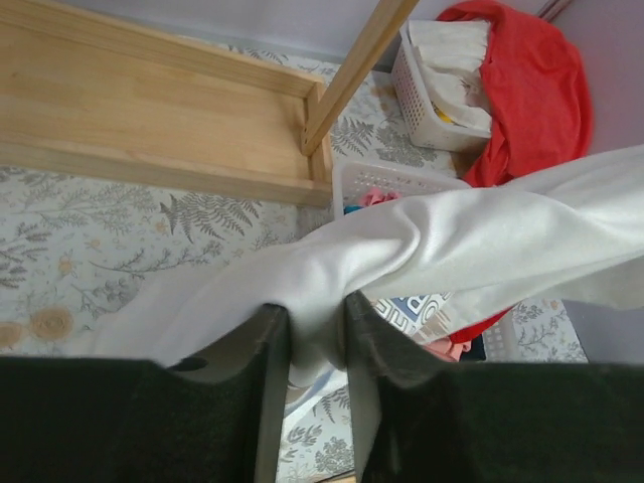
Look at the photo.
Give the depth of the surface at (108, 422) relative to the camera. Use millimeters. 31
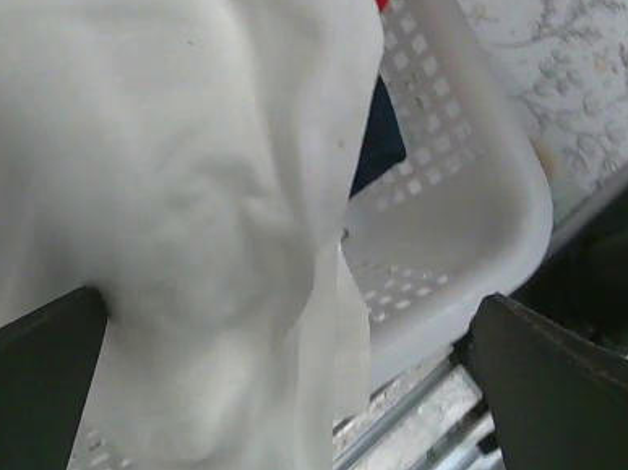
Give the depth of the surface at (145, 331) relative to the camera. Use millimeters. 150
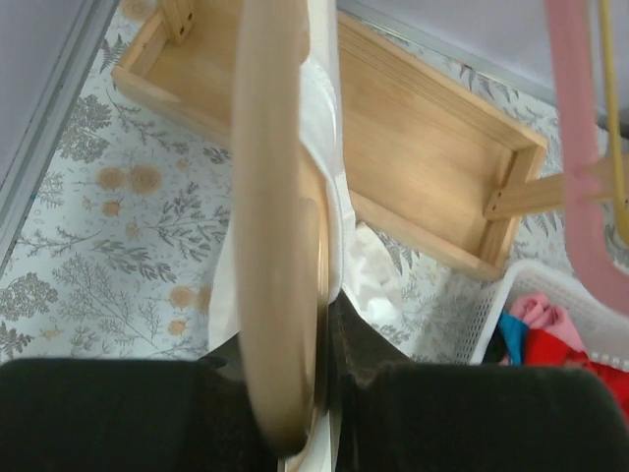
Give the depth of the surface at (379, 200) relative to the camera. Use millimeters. 557
